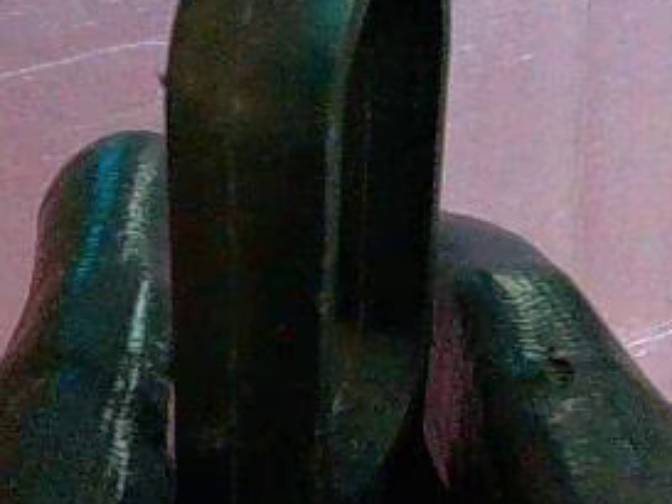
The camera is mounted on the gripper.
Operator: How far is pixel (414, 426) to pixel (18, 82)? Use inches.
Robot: Approximately 8.5 in.
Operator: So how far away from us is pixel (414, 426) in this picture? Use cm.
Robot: Approximately 7.4 cm.
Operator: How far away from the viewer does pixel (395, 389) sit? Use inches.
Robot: Approximately 2.9 in.
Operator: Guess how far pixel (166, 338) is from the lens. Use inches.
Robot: Approximately 2.6 in.
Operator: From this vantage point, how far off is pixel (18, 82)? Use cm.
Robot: Approximately 26.1 cm.
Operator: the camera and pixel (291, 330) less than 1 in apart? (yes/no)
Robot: No.
